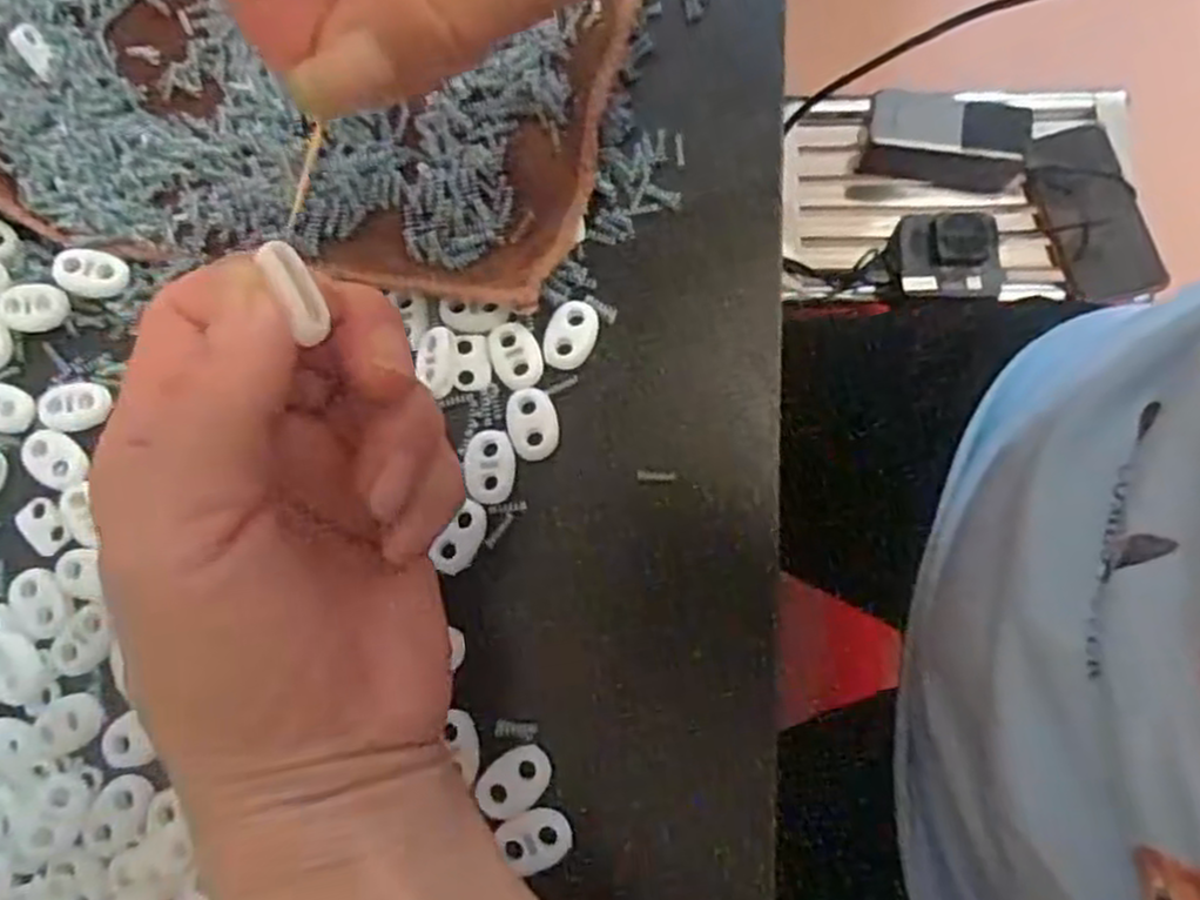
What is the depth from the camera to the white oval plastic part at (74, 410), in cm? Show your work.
Edges: (37, 406), (112, 406)
Physical span across the view ~ 2.4 cm
Span in the image = 112 - 37 = 75 px
Focal length ~ 860 px
Distance = focal length * physical span / span in the image = 860 * 2.4 / 75 = 27.5 cm
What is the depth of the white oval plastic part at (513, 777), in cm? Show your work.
Edges: (544, 752), (483, 813)
Physical span across the view ~ 2.4 cm
Span in the image = sqrt((544 - 483)**2 + (813 - 752)**2) = 86 px
Distance = focal length * physical span / span in the image = 860 * 2.4 / 86 = 24.0 cm
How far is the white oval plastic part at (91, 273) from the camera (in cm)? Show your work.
Edges: (51, 268), (130, 279)
Physical span across the view ~ 2.6 cm
Span in the image = sqrt((130 - 51)**2 + (279 - 268)**2) = 80 px
Distance = focal length * physical span / span in the image = 860 * 2.6 / 80 = 27.9 cm
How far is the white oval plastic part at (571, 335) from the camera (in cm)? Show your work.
Edges: (572, 301), (572, 370)
Physical span across the view ~ 2.2 cm
Span in the image = 370 - 301 = 69 px
Distance = focal length * physical span / span in the image = 860 * 2.2 / 69 = 27.4 cm
